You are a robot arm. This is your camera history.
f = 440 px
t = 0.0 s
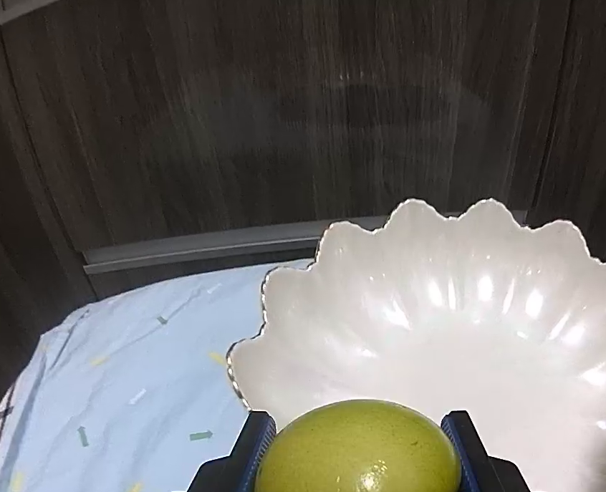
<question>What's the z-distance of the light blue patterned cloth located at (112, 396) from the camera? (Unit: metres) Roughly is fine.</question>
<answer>The camera depth at the light blue patterned cloth located at (112, 396) is 0.28m.</answer>
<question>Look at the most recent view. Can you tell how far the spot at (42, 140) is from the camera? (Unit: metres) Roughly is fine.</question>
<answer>The distance between the lens and the spot at (42, 140) is 0.43m.</answer>
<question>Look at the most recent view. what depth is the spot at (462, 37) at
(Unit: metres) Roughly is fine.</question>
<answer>Relative to the camera, the spot at (462, 37) sits at a depth of 0.38m.</answer>
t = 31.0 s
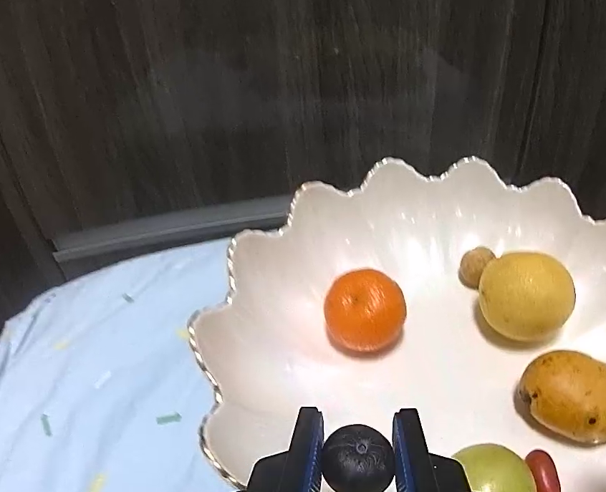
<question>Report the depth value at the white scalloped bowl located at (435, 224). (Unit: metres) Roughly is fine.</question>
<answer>In camera coordinates, the white scalloped bowl located at (435, 224) has a depth of 0.30m.</answer>
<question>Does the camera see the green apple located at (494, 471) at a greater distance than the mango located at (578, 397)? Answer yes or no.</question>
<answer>no</answer>
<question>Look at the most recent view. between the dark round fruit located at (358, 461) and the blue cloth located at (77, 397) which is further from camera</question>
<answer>Out of the dark round fruit located at (358, 461) and the blue cloth located at (77, 397), the one further from the camera is the blue cloth.</answer>
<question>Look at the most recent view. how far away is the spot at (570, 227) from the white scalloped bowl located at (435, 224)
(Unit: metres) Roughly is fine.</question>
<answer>The segment joining the white scalloped bowl located at (435, 224) and the spot at (570, 227) has a length of 0.10m.</answer>
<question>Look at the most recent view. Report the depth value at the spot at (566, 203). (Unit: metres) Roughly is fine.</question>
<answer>The depth of the spot at (566, 203) is 0.27m.</answer>
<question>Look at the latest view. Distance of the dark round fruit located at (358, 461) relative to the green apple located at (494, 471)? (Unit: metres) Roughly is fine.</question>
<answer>The distance from the green apple located at (494, 471) to the dark round fruit located at (358, 461) is 0.08m.</answer>
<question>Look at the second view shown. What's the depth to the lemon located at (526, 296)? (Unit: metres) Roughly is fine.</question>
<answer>The lemon located at (526, 296) is at a depth of 0.22m.</answer>
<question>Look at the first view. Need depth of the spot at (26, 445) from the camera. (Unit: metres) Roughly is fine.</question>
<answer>From the look of it, the spot at (26, 445) is 0.25m from the camera.</answer>
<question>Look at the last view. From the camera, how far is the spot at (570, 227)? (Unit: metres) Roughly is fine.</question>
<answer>Measured from the camera, the spot at (570, 227) is 0.26m away.</answer>
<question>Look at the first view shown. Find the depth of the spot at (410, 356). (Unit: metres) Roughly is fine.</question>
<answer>The estimated depth of the spot at (410, 356) from the camera is 0.29m.</answer>
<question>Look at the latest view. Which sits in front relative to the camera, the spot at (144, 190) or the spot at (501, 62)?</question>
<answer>Of the two, the spot at (144, 190) and the spot at (501, 62), the one nearest the camera is the spot at (501, 62).</answer>
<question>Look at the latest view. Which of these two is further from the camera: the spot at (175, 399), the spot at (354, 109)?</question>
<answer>Between the spot at (175, 399) and the spot at (354, 109), the object deeper in the scene is the spot at (354, 109).</answer>
